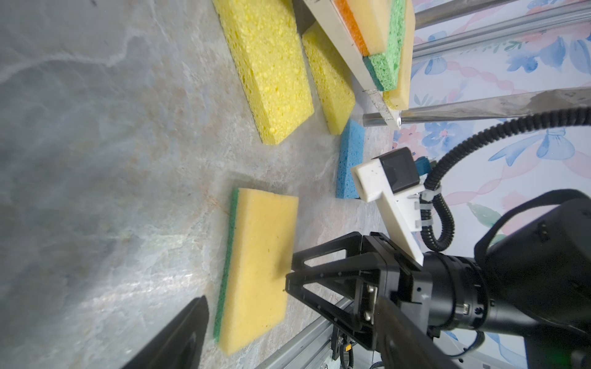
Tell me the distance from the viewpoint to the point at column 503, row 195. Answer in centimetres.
about 56.2 cm

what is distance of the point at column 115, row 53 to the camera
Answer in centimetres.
about 10.1 cm

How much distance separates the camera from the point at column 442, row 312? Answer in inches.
about 6.4 in

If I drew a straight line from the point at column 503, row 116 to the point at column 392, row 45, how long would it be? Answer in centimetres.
about 23.7 cm

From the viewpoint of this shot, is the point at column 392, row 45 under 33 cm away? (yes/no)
yes

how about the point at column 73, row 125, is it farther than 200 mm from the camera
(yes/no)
no

